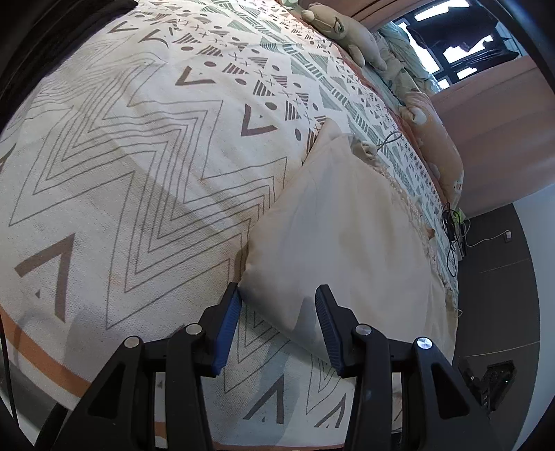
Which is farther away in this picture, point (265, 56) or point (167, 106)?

Point (265, 56), it's more distant.

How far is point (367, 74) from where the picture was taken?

Somewhere near 74.9 cm.

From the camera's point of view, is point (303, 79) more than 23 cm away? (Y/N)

Y.

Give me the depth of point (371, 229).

Roughly 23.6 cm.

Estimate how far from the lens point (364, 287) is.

Looks like 19.9 cm.

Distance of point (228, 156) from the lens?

Point (228, 156) sits about 14.8 cm away.

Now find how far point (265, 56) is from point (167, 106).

Straight line: 22.6 cm.

